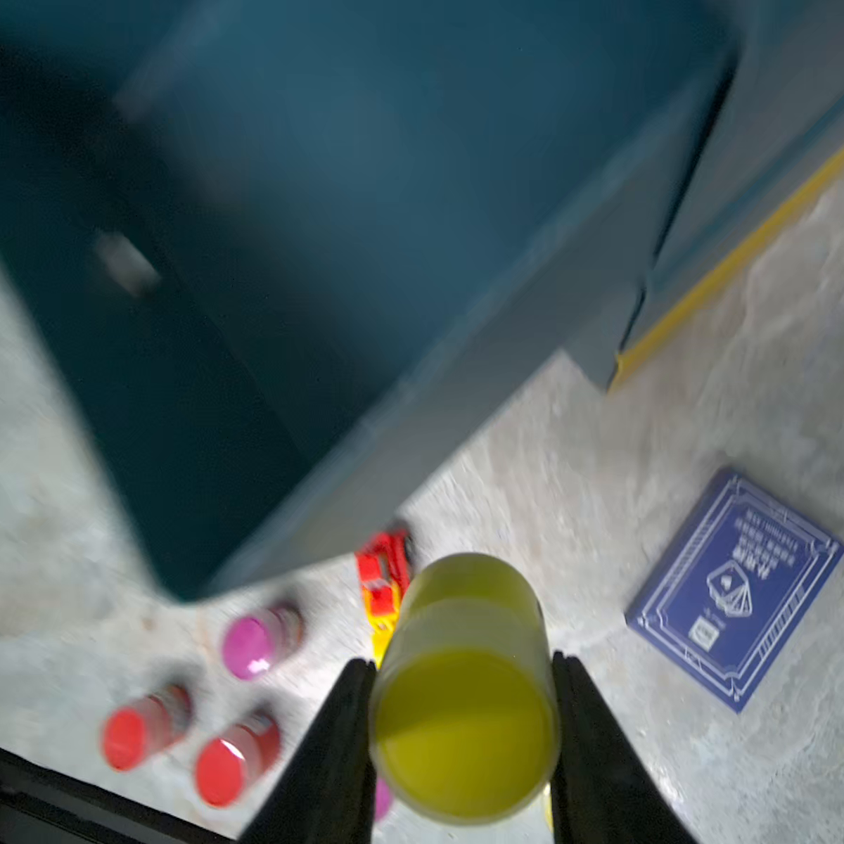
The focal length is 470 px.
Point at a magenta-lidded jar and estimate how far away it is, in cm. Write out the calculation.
Pixel: (263, 637)
Edges: (246, 616), (278, 663)
Size in the image = sqrt((278 - 246)**2 + (663 - 616)**2) = 57 px
Physical size ~ 3.0 cm
Depth = focal length * physical size / size in the image = 470 * 3.0 / 57 = 24.7 cm
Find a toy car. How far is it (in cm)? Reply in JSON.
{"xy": [385, 558], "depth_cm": 25.8}
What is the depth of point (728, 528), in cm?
23.4
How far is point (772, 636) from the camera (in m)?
0.223
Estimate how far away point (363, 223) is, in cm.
13.6
